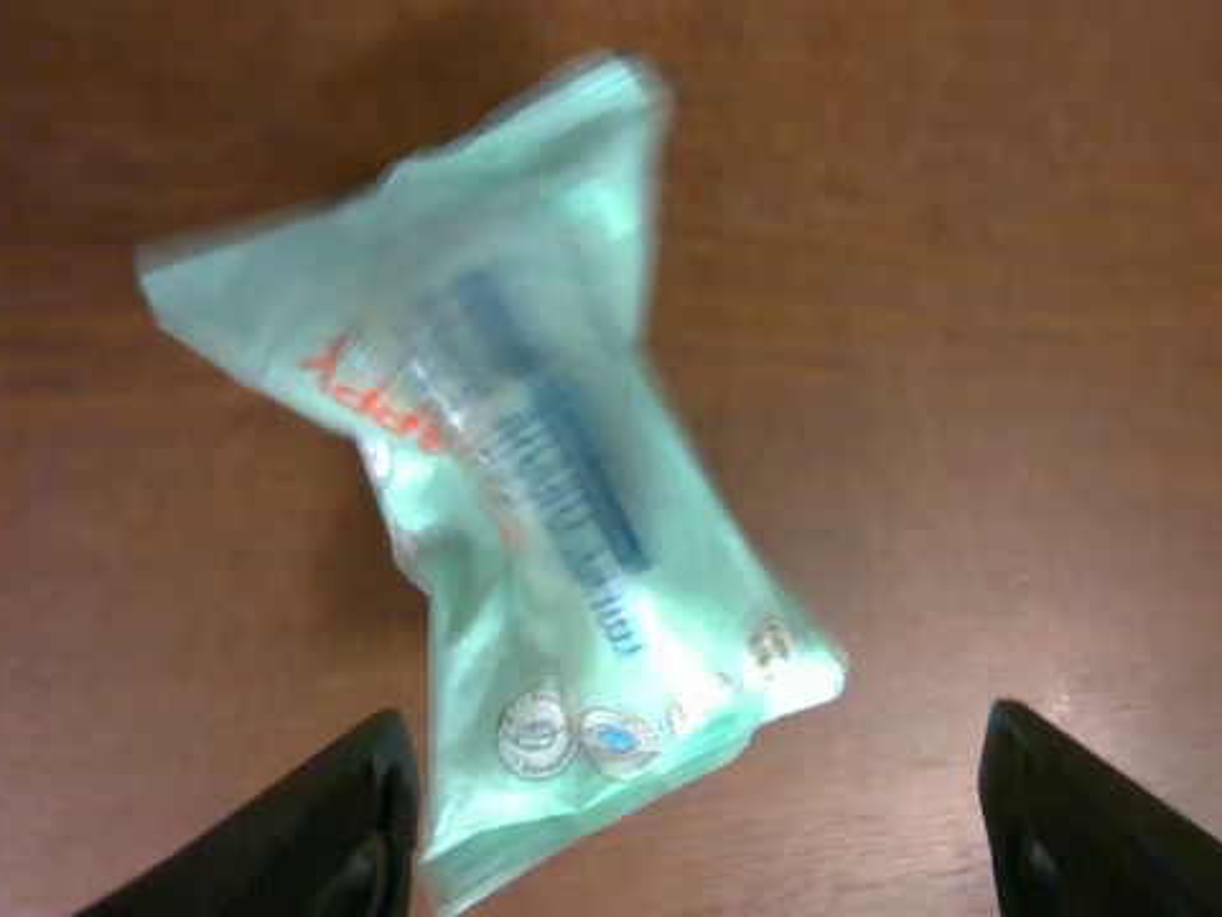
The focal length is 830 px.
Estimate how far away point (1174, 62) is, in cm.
19.4
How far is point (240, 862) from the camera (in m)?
0.063
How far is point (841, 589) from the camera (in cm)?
19.1
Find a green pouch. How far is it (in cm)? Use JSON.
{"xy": [423, 306], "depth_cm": 12.2}
